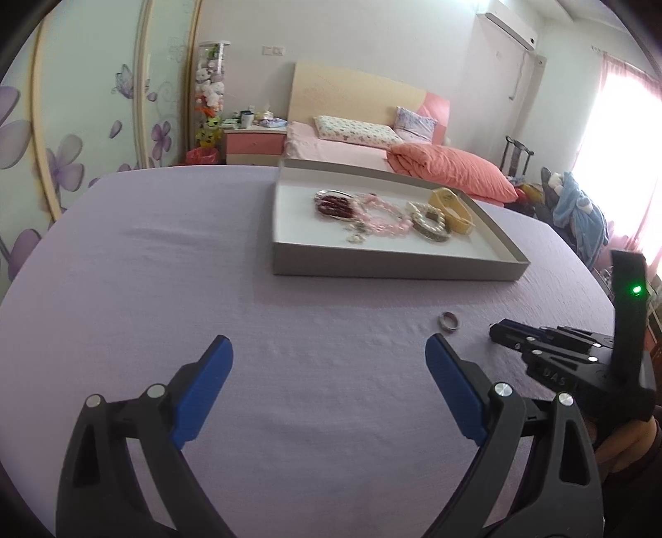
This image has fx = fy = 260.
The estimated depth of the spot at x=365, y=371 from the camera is 167 mm.
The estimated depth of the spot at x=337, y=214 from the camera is 298 mm.
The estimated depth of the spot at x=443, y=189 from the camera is 360 mm.
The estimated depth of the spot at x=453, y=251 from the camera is 304 mm.
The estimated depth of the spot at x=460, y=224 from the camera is 332 mm.
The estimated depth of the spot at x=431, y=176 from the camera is 1100 mm.
